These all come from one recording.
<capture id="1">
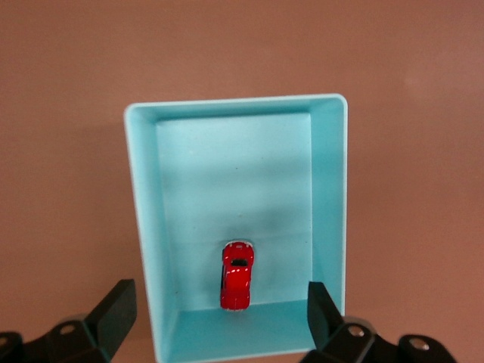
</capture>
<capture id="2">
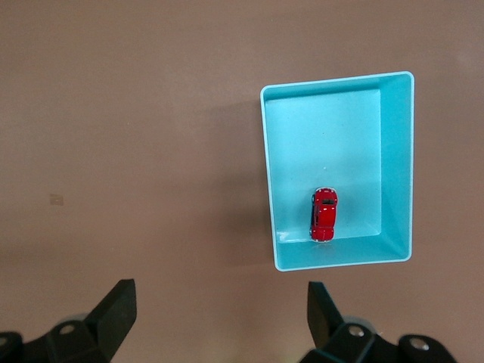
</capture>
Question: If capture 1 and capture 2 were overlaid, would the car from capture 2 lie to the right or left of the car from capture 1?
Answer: Right.

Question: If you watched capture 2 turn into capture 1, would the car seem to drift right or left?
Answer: Left.

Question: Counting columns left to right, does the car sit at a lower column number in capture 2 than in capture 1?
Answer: No.

